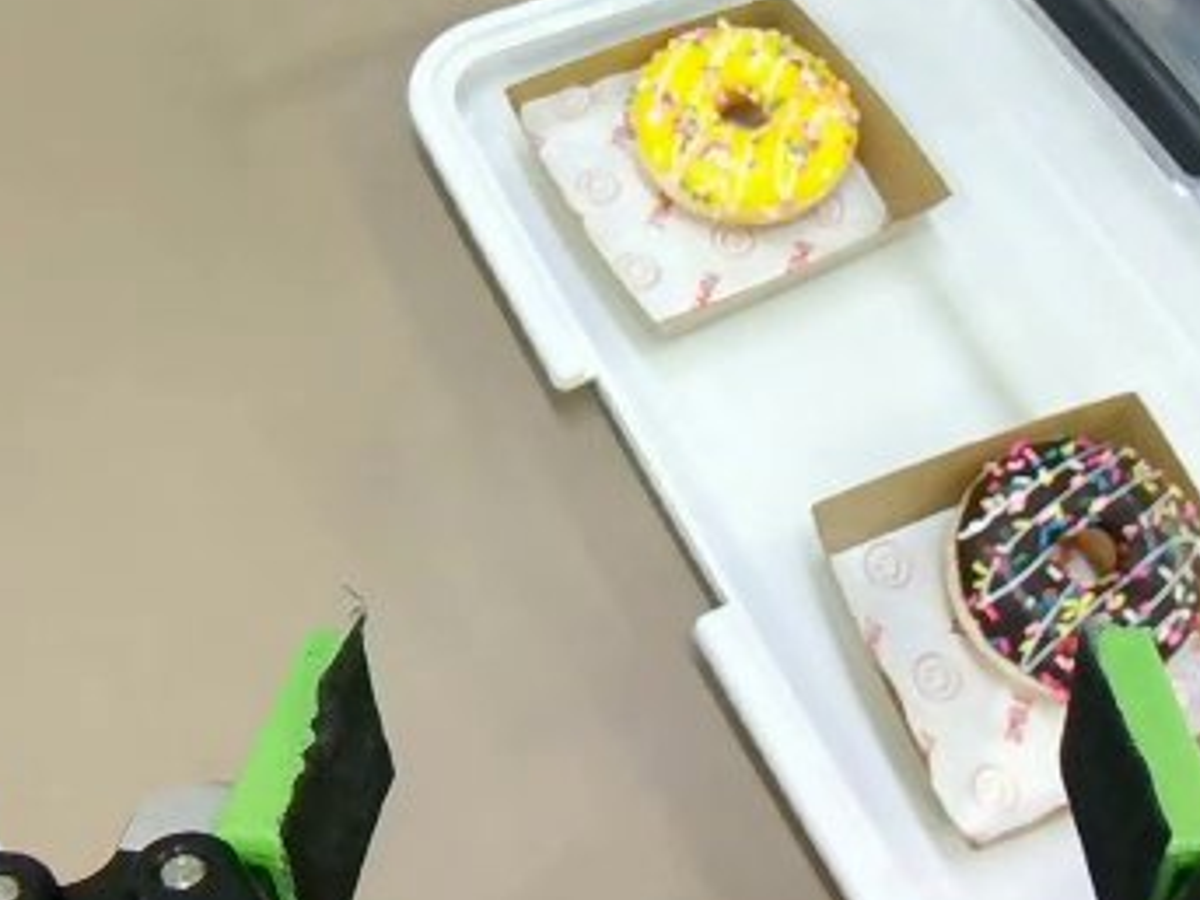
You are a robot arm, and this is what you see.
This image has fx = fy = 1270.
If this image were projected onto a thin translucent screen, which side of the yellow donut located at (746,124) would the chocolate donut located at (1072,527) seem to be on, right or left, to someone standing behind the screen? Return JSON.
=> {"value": "left"}
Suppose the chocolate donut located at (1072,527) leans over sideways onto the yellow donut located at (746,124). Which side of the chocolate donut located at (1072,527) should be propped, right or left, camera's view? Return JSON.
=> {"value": "left"}
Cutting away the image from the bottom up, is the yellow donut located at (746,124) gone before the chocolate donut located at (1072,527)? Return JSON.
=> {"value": "no"}
